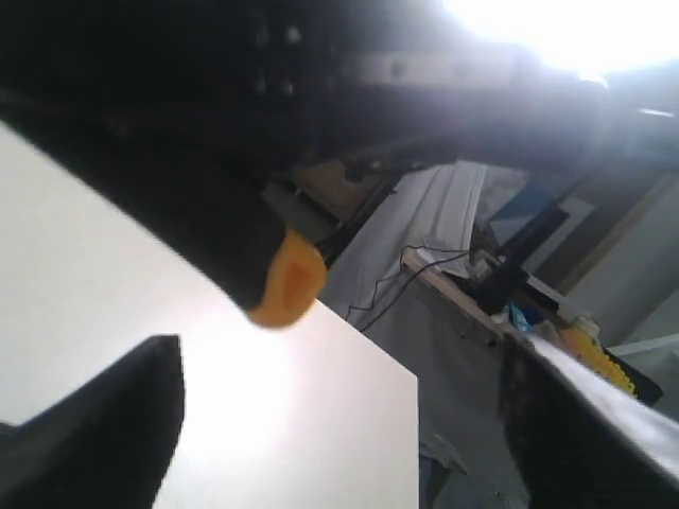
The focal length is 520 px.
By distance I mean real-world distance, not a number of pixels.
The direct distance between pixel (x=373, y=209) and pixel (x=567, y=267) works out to 61.3in.
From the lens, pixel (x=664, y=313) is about 117.2in away.
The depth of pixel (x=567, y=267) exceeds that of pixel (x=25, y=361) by 110.9in.
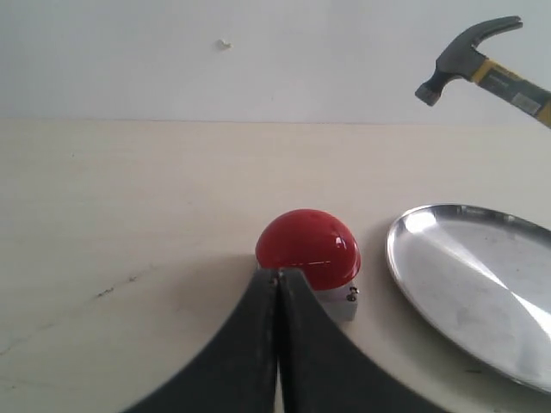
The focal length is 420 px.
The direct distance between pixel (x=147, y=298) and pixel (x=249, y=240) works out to 4.8in.
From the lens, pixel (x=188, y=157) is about 22.9in away.
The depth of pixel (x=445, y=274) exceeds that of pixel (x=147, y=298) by 2.7in.
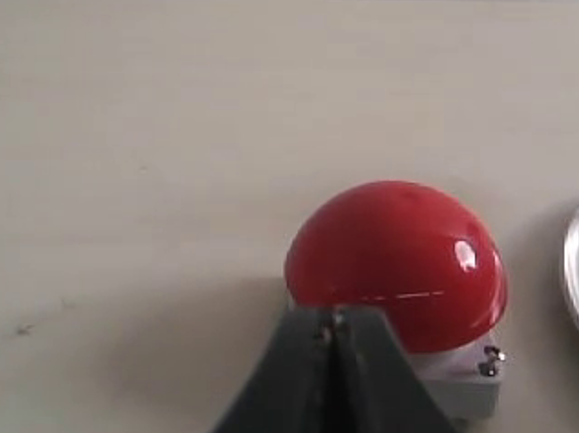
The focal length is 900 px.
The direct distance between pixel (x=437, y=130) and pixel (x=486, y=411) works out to 9.2in.
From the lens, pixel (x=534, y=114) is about 23.2in away.
